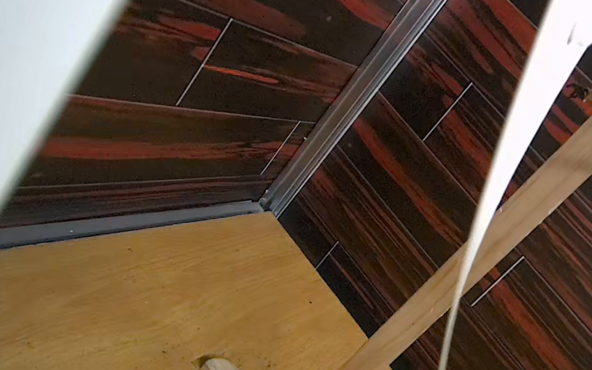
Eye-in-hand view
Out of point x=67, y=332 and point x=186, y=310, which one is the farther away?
Point x=186, y=310
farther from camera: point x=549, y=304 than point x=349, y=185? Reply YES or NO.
NO
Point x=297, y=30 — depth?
52.4 cm
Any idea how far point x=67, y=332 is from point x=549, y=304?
54.9 cm
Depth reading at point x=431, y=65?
62.3 cm
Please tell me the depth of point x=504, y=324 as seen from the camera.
57.5 cm
